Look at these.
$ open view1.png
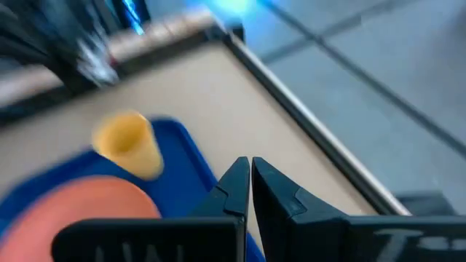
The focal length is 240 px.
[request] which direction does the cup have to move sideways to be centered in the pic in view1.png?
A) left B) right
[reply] B
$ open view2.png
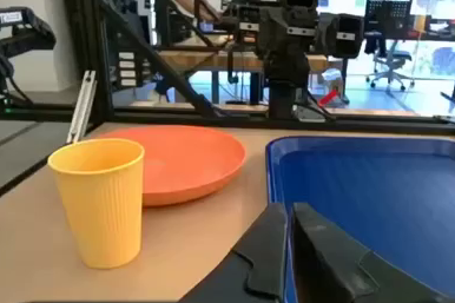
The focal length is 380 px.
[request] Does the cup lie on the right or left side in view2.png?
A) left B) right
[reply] A
